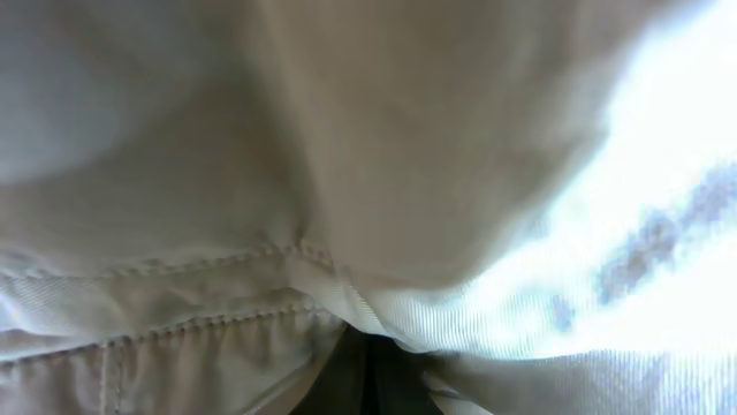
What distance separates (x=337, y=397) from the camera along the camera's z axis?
0.06 metres

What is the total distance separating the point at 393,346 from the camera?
78mm

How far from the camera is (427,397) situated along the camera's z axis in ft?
0.20

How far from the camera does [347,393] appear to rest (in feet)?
0.20

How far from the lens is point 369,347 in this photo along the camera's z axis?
0.260 feet

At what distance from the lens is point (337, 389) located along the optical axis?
0.06 meters

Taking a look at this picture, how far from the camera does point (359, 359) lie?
0.240 ft

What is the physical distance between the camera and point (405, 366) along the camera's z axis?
0.07 m

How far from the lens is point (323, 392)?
0.198 feet
